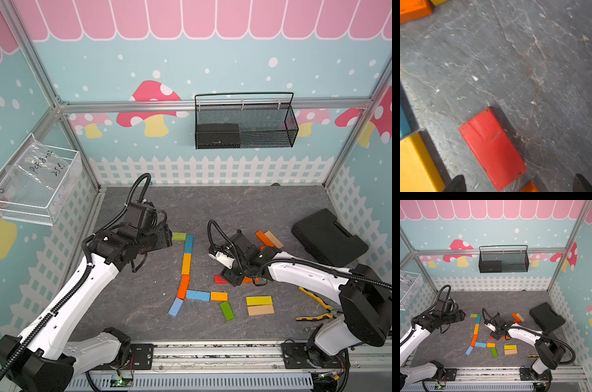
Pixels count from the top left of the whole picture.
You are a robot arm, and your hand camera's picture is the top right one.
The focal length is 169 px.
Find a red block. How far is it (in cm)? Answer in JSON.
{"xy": [492, 148], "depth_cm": 14.3}
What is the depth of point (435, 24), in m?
0.154
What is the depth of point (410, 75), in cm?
15.0
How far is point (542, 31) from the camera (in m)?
0.164
